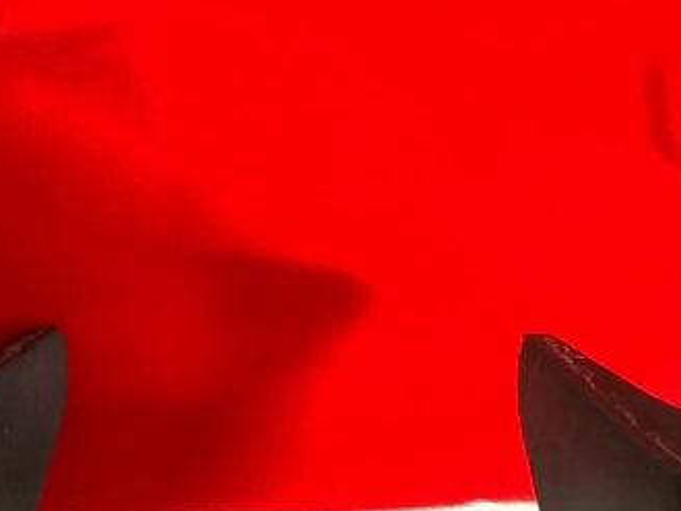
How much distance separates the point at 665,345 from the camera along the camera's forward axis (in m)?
0.26

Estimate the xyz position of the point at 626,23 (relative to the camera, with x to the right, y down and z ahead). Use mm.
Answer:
(67, -55, 192)

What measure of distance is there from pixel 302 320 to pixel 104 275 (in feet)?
0.16

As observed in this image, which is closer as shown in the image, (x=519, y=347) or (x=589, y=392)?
(x=589, y=392)

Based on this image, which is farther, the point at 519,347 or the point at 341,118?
the point at 519,347

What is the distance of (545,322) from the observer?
229mm

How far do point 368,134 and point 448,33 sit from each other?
0.03 m

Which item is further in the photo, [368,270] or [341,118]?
[368,270]

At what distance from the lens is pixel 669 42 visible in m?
0.20

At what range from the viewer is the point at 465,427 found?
0.23 m

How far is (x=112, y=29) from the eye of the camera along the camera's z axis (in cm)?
13.3

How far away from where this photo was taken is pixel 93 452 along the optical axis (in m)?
0.17

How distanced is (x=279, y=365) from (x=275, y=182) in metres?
0.05

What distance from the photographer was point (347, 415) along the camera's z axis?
206mm

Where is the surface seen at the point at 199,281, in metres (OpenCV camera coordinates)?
(-0.029, 0.005, 0.164)

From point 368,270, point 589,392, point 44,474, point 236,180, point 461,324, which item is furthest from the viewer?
point 461,324

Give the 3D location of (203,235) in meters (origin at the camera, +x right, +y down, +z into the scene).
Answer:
(-0.027, -0.004, 0.160)

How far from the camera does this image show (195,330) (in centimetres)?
16.9

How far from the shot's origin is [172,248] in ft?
0.52

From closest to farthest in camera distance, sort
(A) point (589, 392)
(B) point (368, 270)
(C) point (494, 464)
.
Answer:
(A) point (589, 392)
(B) point (368, 270)
(C) point (494, 464)

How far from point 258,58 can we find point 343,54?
0.02 metres

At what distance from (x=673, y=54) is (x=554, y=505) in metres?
0.13

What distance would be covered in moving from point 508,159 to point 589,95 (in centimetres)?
2.6
